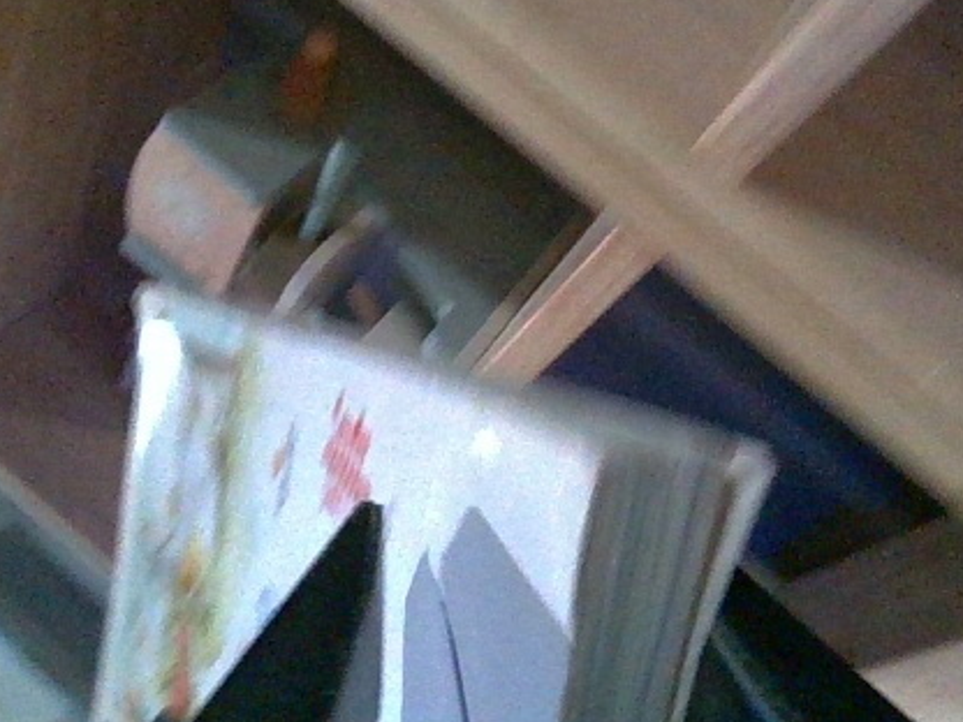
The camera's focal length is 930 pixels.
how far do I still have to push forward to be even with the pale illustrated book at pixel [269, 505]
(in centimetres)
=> 5.1 centimetres
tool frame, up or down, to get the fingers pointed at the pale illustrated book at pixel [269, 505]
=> down
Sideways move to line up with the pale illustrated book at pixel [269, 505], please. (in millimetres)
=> 37 millimetres left
